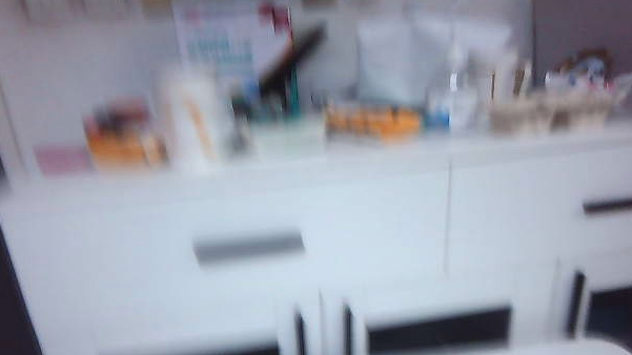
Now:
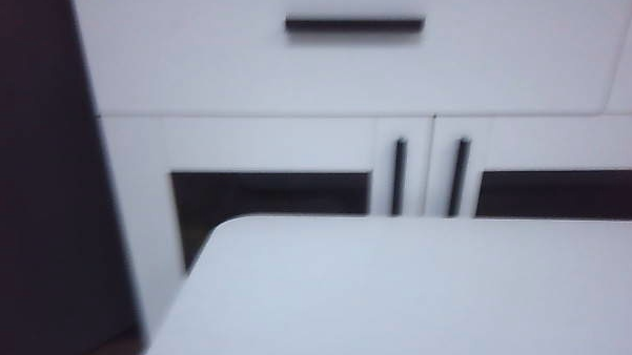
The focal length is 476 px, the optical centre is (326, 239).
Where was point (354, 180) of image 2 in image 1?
[267, 347]
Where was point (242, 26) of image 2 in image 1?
[159, 256]
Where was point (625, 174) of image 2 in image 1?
[469, 309]
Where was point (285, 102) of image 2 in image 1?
[201, 302]
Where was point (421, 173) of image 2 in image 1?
[319, 334]
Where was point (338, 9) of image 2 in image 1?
[235, 235]
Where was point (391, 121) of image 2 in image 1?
[289, 301]
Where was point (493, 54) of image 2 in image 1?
[356, 247]
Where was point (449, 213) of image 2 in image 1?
out of view
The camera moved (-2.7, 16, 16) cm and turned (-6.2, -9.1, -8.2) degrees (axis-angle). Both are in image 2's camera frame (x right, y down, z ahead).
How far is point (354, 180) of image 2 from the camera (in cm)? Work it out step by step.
Same point in image 1: (267, 347)
Lens distortion: small
Corrected for the turn = (267, 347) rotated by (6.2, 9.1, 8.2) degrees = (332, 289)
Shift in y = 289 - 180 = 109 px
Pixels from centre = 289 - 239 = 50 px
Depth = (focal length × move down - pixels from centre × move ahead) / shift = (476 × 16 - 50 × 16) / 109 = (7616 - 800) / 109 = 6816 / 109 = 62.5 cm
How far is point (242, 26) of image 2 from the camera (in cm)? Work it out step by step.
Same point in image 1: (159, 256)
Lens distortion: small
Corrected for the turn = (159, 256) rotated by (6.2, 9.1, 8.2) degrees = (242, 187)
Shift in y = 187 - 26 = 161 px
Pixels from centre = 187 - 239 = -52 px
Depth = (focal length × move down - pixels from centre × move ahead) / shift = (476 × 16 - (-52) × 16) / 161 = (7616 - (-832)) / 161 = 8448 / 161 = 52.5 cm
